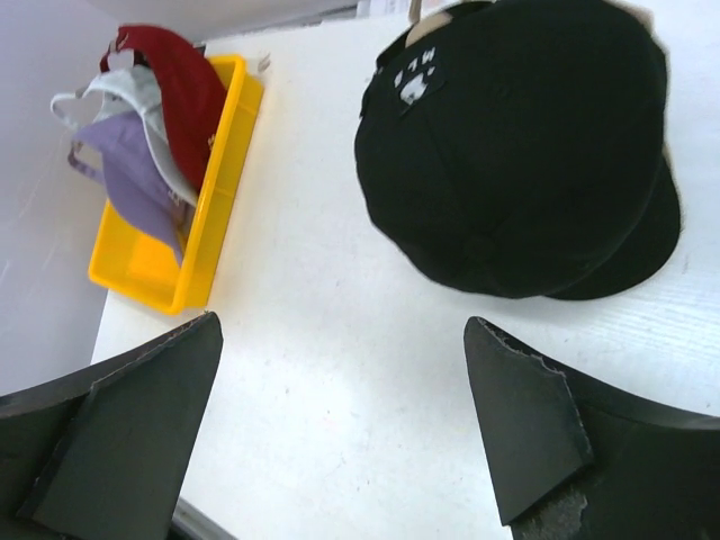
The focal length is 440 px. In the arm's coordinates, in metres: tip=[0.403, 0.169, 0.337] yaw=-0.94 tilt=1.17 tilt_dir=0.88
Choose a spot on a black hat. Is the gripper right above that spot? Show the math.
Black hat: pixel (513, 169)
Spot straight below the gripper: (528, 356)
Gap right in the picture ~ 0.045 m (measured in the arm's xy plane; from this camera angle, the point appears left of the landing spot)
Gap up in the picture ~ 0.079 m
Picture right, in the arm's axes = (cos(yaw), sin(yaw)) = (cos(-0.94), sin(-0.94)) = (0.590, -0.808)
Picture up, in the arm's axes = (-sin(yaw), cos(yaw)) = (0.808, 0.590)
Move = gap right * picture right + gap up * picture up = 0.045 * (0.590, -0.808) + 0.079 * (0.808, 0.590) = (0.090, 0.010) m
Target = tip + move = (0.403, 0.169) + (0.090, 0.010) = (0.493, 0.179) m
Distance to move = sqrt(0.090**2 + 0.010**2) = 0.091 m
Lined up (within 0.02 m)? 0.091 >= 0.02, so no
